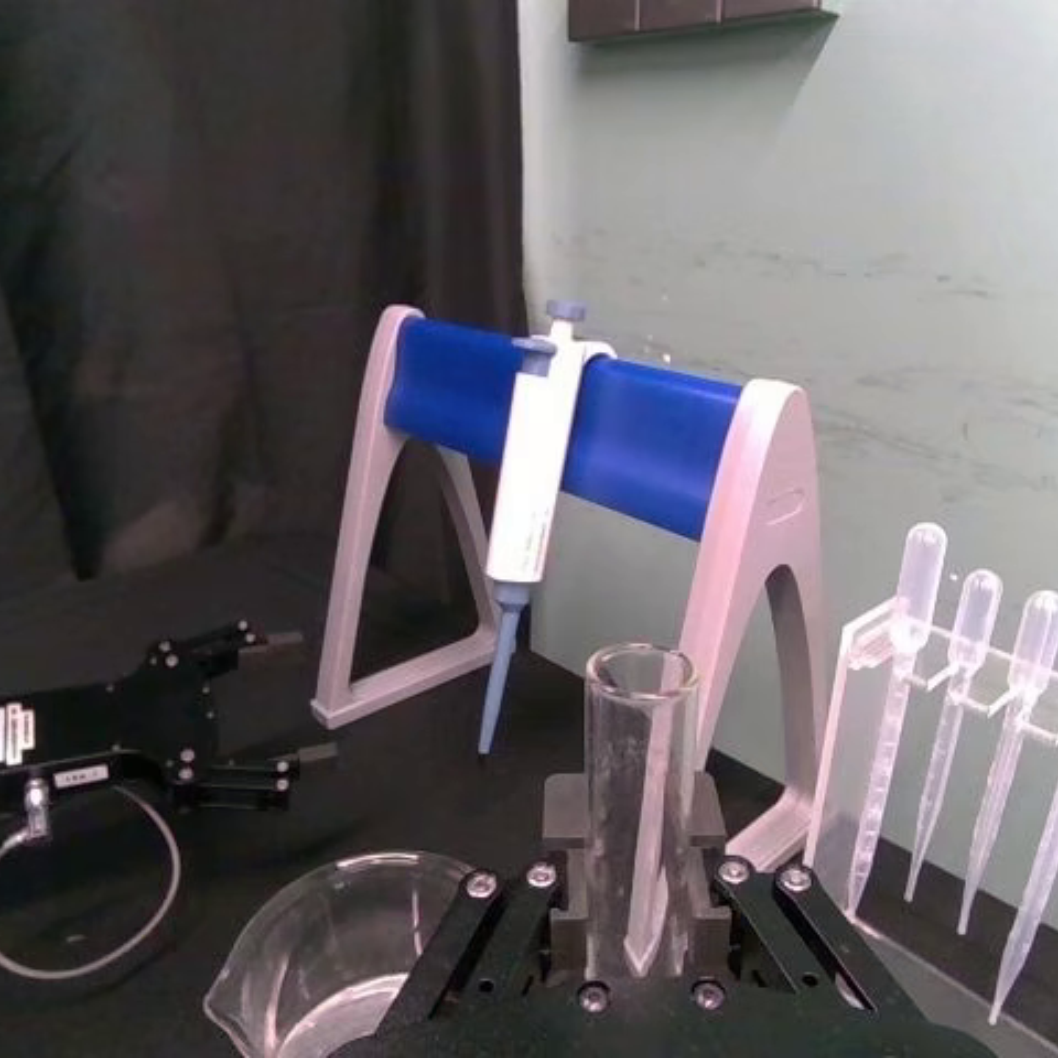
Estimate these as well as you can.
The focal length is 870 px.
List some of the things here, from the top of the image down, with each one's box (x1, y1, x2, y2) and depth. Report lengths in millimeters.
- plastic transfer pipette: [478, 302, 613, 756]; 409 mm
- blue white pipette stand: [311, 306, 829, 871]; 363 mm
- plastic transfer pipette: [846, 522, 948, 917]; 335 mm
- white micropipette: [904, 569, 1003, 902]; 323 mm
- clear glass beaker: [586, 644, 697, 981]; 118 mm
- clear glass beaker: [203, 853, 469, 1058]; 326 mm

